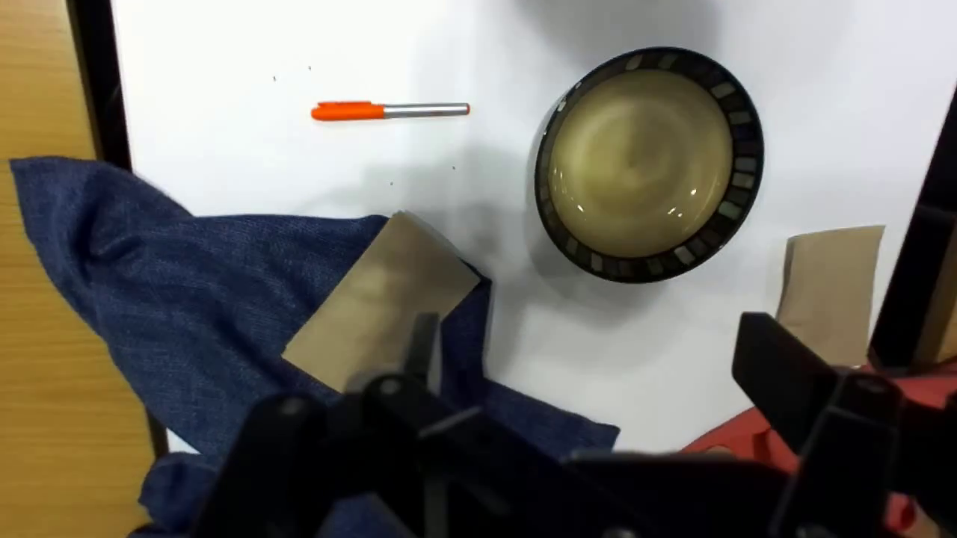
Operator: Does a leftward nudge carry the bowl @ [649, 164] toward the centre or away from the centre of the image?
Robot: Toward the centre.
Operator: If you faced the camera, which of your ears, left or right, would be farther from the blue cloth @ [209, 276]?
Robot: Left.
